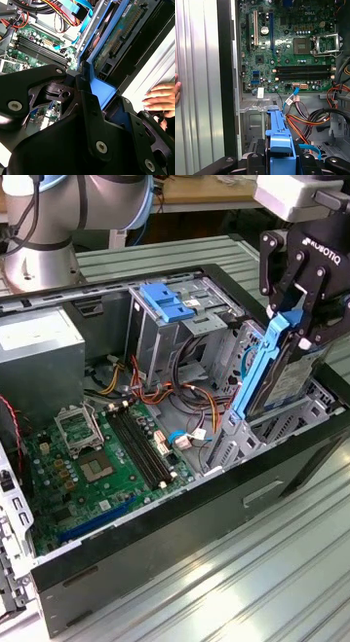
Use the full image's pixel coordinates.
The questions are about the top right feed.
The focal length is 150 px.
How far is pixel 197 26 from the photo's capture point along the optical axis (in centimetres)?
40.6

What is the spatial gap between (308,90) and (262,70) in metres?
0.135

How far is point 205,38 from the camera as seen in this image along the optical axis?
0.406 meters

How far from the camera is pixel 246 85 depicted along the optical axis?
0.386 m

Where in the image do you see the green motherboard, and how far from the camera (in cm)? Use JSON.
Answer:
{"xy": [299, 35], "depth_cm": 37.4}

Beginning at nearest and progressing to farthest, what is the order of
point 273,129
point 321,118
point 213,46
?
point 273,129 → point 321,118 → point 213,46

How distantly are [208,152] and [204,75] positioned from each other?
0.726 feet

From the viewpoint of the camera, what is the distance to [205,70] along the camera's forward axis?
16.17 inches

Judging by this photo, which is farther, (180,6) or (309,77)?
(180,6)

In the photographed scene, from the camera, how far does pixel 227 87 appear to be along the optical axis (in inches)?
9.14

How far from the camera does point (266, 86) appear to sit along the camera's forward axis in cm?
38.5

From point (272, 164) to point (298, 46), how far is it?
0.322 meters

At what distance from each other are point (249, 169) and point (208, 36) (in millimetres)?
394

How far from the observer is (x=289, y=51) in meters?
0.378

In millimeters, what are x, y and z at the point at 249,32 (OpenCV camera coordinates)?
(-32, -140, 377)

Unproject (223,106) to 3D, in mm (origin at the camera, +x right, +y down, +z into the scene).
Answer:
(-61, 30, 233)

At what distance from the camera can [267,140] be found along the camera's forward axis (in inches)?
5.28

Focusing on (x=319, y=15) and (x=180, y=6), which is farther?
(x=180, y=6)
